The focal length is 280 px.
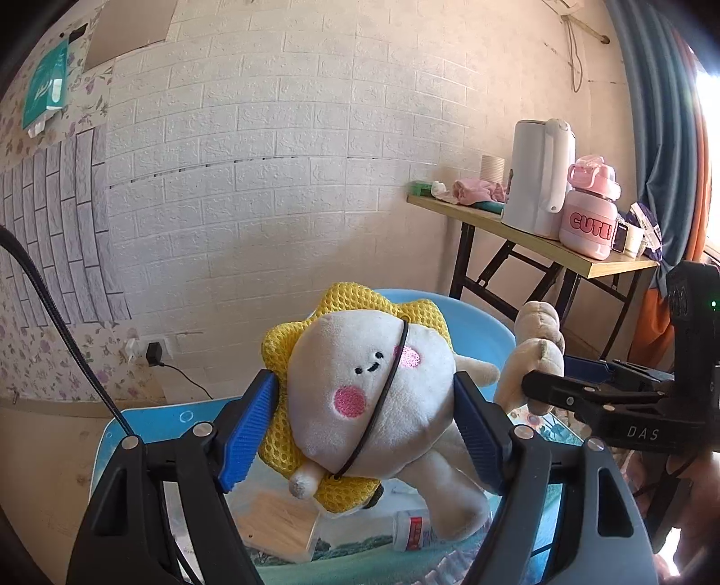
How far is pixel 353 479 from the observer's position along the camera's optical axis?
9.3 centimetres

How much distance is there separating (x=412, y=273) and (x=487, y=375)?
80.6 centimetres

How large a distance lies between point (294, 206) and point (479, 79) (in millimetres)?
775

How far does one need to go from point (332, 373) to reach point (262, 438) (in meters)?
0.036

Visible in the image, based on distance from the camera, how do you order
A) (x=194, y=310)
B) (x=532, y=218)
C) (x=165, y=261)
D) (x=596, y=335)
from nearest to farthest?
(x=532, y=218), (x=165, y=261), (x=194, y=310), (x=596, y=335)

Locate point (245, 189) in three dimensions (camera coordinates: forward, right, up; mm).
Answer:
(618, -295, 283)

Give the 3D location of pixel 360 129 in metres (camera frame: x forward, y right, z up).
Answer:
(0.645, -0.002, 0.462)

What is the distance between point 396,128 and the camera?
0.671 meters

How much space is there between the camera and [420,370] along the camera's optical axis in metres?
0.103

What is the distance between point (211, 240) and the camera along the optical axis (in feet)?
2.104

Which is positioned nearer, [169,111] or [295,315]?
[169,111]

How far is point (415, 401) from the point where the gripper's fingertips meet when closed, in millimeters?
40

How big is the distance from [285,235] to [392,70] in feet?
1.885

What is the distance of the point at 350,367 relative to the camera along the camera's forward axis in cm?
9.8

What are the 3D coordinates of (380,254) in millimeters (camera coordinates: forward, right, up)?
(840, 60, 144)

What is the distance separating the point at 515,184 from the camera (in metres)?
0.415

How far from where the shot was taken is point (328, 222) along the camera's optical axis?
2.424ft

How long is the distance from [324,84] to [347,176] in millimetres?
274

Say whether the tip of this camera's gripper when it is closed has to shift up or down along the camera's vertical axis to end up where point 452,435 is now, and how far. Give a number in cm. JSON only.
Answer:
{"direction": "down", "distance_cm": 2.4}

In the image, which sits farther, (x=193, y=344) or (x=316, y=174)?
(x=193, y=344)

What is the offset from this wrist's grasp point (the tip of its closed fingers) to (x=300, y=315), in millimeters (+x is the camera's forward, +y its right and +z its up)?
(706, -188, -10)

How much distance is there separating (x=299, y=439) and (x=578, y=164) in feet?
1.712

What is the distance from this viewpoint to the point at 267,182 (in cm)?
63.1

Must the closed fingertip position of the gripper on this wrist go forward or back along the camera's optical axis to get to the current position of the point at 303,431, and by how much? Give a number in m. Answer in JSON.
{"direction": "back", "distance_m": 0.038}

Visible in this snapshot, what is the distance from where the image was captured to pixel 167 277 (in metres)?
0.632

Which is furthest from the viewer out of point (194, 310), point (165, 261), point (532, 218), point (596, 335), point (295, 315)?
point (596, 335)
